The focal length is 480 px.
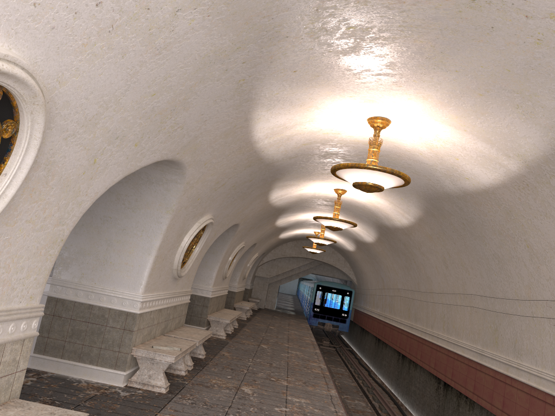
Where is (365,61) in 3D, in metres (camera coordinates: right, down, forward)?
(0.84, -1.40, 4.59)

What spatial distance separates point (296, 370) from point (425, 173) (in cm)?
499

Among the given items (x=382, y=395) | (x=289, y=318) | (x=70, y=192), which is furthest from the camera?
(x=289, y=318)

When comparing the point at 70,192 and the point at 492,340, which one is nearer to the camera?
the point at 70,192

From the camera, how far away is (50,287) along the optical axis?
6.63 m

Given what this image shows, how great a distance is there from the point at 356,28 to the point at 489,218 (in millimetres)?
4345

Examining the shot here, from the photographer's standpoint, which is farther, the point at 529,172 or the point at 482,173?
the point at 482,173

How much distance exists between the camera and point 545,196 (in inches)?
218

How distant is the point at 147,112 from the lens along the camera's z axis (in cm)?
391

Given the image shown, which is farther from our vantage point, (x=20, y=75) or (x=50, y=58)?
(x=50, y=58)

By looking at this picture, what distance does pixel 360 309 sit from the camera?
23502 mm

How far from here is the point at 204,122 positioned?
4.88 metres

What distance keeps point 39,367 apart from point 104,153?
412cm

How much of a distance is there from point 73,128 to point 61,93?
0.38 meters

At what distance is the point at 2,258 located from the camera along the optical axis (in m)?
3.24

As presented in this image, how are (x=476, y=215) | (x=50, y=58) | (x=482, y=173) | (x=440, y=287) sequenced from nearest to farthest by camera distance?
(x=50, y=58) < (x=482, y=173) < (x=476, y=215) < (x=440, y=287)

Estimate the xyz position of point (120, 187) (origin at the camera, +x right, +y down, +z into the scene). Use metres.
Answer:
(-2.05, -0.27, 6.27)

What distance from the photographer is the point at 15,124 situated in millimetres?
2719

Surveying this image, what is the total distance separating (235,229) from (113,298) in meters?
5.44

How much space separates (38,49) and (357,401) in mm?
13027

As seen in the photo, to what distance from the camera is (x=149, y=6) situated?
2.85m

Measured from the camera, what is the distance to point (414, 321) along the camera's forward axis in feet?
43.9

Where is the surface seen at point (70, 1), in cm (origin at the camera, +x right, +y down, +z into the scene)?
(-105, -104, 243)
